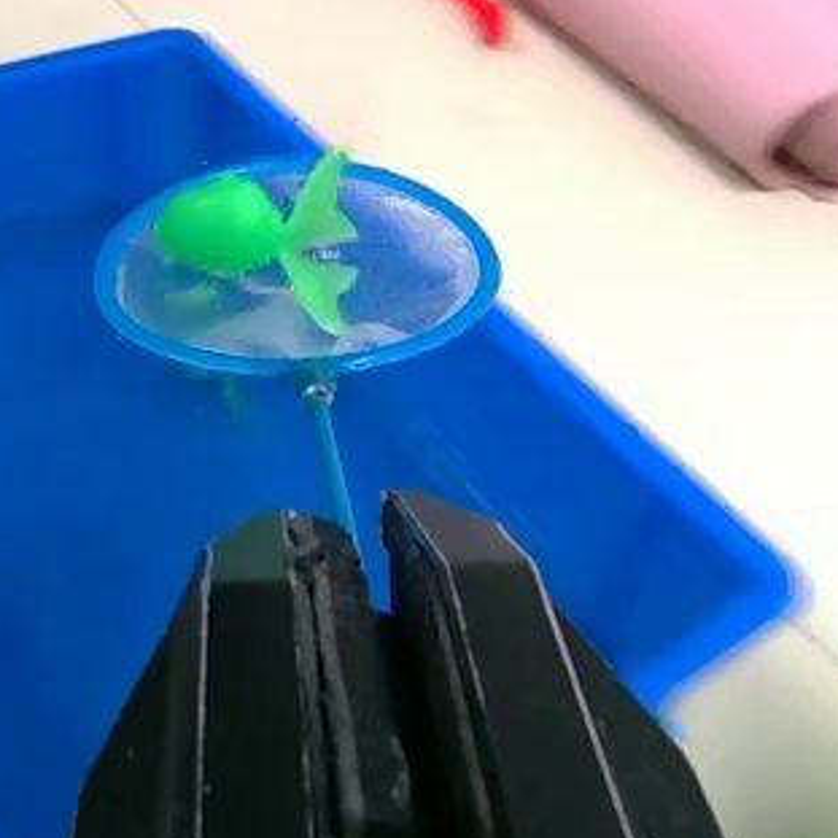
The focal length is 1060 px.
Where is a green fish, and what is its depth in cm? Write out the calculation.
Location: (224, 230)
Edge pixels: (184, 265), (349, 241)
Apparent span = √((349 − 184)² + (265 − 241)²) = 167 px
Actual span ≈ 3.2 cm
Depth = focal length × actual span ÷ apparent span = 1060 × 3.2 ÷ 167 = 20.3 cm
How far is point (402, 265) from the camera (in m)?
0.203
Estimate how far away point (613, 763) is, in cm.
6.1
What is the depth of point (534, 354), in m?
0.285
